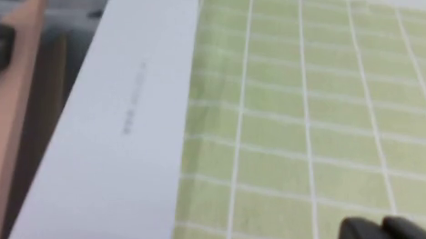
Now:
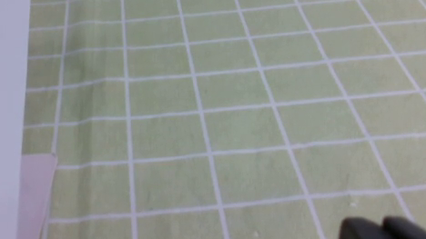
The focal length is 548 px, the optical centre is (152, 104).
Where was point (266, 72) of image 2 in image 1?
[381, 139]
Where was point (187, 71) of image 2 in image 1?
[302, 117]
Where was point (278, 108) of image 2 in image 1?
[390, 176]
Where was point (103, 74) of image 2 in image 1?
[220, 100]
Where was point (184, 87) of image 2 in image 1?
[296, 131]
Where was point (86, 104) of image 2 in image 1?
[200, 122]
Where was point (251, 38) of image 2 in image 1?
[371, 104]
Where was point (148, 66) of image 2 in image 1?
[264, 103]
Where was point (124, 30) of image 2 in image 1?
[245, 65]
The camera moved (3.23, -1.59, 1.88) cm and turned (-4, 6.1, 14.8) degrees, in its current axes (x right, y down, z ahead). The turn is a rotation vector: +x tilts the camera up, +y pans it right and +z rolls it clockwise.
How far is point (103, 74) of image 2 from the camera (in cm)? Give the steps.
Same point in image 1: (220, 100)
Lens distortion: small
Without the rotation = (220, 100) rotated by (4, -6.1, -14.8) degrees = (154, 52)
Disparity in x = 154 - 103 = 51 px
Pixels from centre = 154 - 152 = 2 px
Depth = (focal length * move right - pixels from centre * move ahead) / disparity = (548 * 3.23 - 2 * 1.88) / 51 = (1770.04 - 3.76) / 51 = 1766.28 / 51 = 34.6 cm
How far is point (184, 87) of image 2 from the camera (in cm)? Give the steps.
Same point in image 1: (296, 131)
Lens distortion: small
Without the rotation = (296, 131) rotated by (4, -6.1, -14.8) degrees = (233, 63)
Disparity in x = 233 - 184 = 49 px
Pixels from centre = 233 - 152 = 81 px
Depth = (focal length * move right - pixels from centre * move ahead) / disparity = (548 * 3.23 - 81 * 1.88) / 49 = (1770.04 - 152.28) / 49 = 1617.76 / 49 = 33.0 cm
